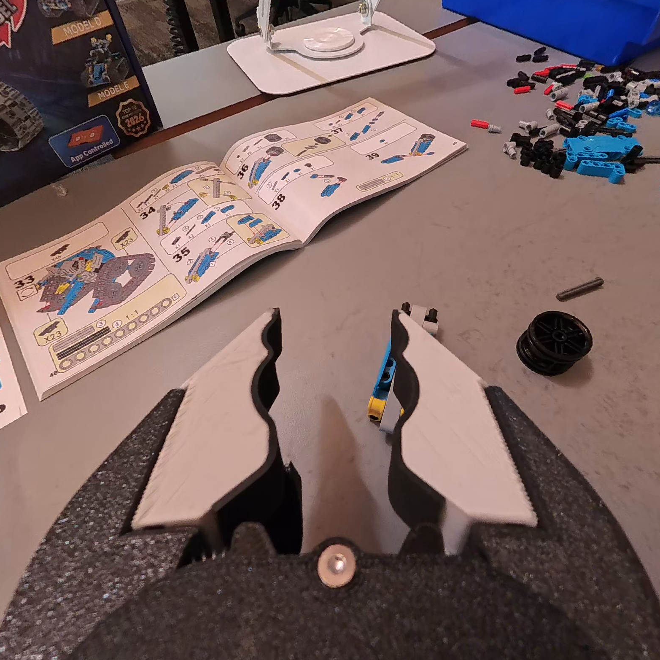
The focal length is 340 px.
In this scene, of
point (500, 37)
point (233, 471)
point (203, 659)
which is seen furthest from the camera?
point (500, 37)

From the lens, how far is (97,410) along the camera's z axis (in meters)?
0.191

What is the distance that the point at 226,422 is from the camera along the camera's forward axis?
8.1cm

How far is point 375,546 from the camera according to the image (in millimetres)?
145

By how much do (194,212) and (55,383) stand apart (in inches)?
5.61

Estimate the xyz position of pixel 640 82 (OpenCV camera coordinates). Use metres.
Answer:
(0.311, -0.246, 0.341)

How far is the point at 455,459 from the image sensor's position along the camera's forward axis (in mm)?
70

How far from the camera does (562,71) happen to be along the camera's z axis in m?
0.367

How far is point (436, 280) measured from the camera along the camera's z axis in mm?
227

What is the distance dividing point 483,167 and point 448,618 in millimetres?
325

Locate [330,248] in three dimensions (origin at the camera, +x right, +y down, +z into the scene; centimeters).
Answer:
(0.2, -5.8, 25.0)

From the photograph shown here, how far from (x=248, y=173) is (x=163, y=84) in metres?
0.231

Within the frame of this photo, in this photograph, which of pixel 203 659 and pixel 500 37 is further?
pixel 500 37

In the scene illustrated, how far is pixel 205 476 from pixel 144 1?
155.69 inches

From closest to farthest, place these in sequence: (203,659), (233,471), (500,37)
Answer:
(203,659)
(233,471)
(500,37)

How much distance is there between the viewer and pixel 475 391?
89 millimetres

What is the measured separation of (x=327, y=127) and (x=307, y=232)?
0.482ft

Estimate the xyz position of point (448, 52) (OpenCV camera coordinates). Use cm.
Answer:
(14.5, -33.2, 42.0)

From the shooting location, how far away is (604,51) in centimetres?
36.9

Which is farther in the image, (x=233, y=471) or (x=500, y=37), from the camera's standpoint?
(x=500, y=37)

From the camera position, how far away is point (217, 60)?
440 millimetres

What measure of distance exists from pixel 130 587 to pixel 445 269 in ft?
0.739
